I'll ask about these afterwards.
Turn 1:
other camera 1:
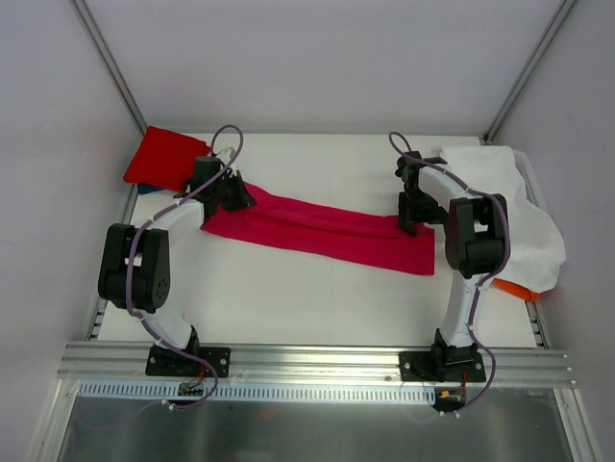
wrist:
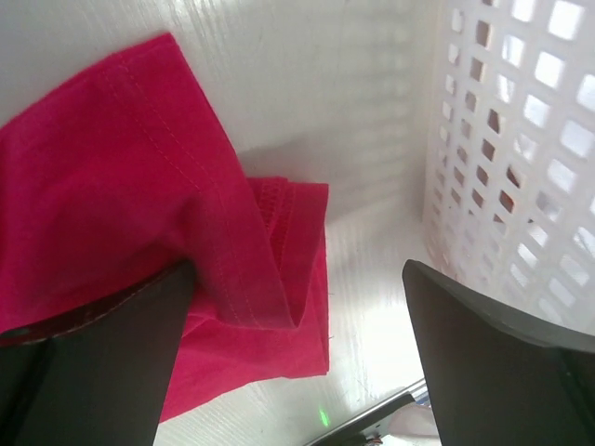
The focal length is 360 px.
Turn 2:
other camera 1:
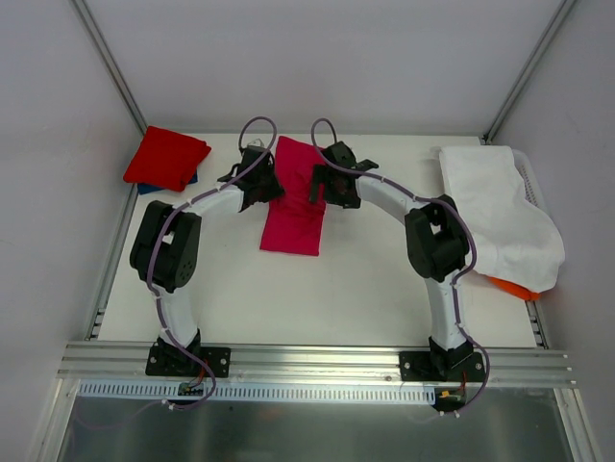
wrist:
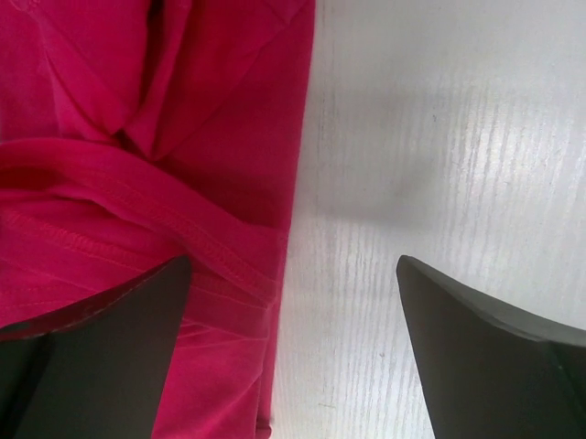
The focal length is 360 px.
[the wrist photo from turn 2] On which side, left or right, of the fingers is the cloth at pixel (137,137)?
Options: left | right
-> left
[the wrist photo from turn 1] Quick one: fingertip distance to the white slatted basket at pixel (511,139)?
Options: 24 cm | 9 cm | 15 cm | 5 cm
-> 9 cm
